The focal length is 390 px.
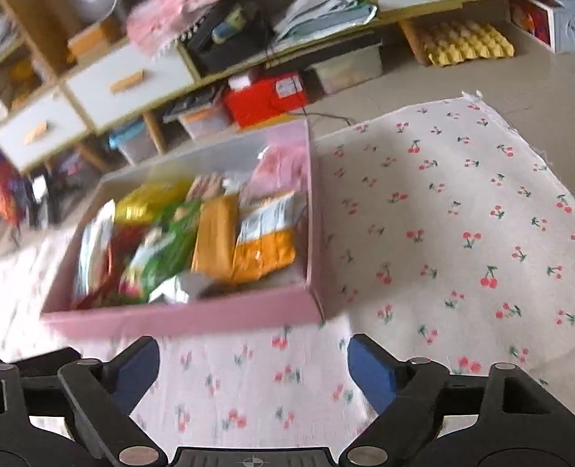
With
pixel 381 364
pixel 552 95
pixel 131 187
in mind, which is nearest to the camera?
pixel 381 364

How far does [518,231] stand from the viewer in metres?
0.245

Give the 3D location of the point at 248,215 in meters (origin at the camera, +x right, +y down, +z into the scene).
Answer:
(-0.029, -0.014, 0.296)

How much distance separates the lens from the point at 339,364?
0.237 meters

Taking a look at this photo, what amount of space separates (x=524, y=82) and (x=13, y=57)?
1618 mm

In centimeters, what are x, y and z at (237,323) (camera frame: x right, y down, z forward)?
(-3.4, 6.3, 26.5)

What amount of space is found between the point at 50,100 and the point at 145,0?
0.423 metres

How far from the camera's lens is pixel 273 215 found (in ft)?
0.890

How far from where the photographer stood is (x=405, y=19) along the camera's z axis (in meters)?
0.911

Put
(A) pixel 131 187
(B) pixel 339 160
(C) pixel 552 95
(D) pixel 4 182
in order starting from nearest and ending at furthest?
(B) pixel 339 160 → (A) pixel 131 187 → (C) pixel 552 95 → (D) pixel 4 182

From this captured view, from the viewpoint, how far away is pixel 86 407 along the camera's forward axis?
0.214 feet

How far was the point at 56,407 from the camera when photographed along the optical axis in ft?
0.240

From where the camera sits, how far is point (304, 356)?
248 mm

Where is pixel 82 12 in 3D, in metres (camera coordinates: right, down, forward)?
(-0.601, -0.681, 0.923)

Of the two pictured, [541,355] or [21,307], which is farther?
[21,307]

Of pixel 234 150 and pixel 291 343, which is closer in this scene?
pixel 291 343

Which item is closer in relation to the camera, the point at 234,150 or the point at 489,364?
the point at 489,364

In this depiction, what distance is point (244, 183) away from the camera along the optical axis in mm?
343

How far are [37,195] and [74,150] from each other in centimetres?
21.2

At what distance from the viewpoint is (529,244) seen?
23.5 cm

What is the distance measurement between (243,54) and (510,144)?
84.0 cm

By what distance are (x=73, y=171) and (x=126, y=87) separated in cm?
42.7

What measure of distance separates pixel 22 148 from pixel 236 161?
1133mm
